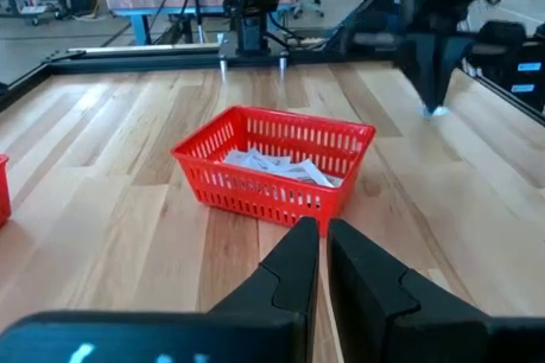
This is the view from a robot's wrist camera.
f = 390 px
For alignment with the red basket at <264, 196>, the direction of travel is left.
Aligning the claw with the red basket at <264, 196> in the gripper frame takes 1.3 inches left and 2.6 inches down.
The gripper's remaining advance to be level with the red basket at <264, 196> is 7.3 inches.
